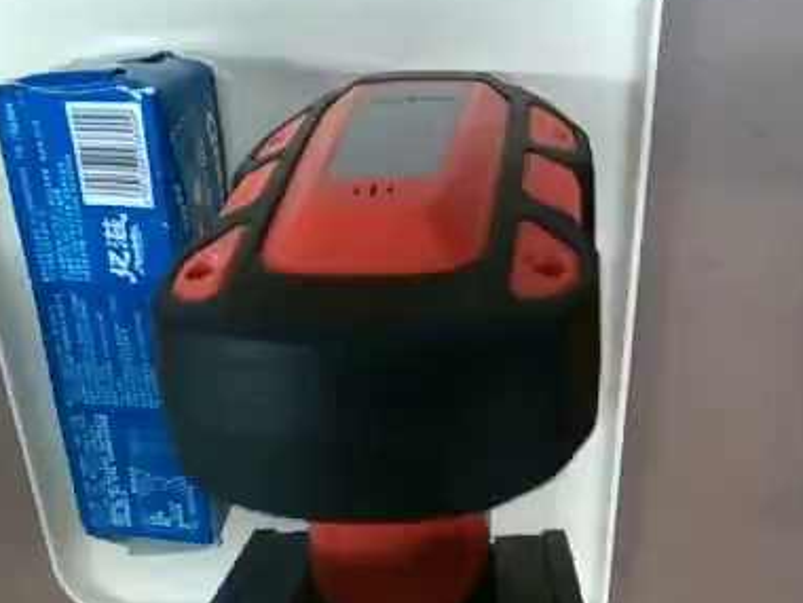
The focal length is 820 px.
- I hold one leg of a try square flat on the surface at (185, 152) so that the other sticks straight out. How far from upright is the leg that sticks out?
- Around 88°.
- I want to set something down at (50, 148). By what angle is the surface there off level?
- Around 3°.
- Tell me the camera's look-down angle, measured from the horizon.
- Around 66°.
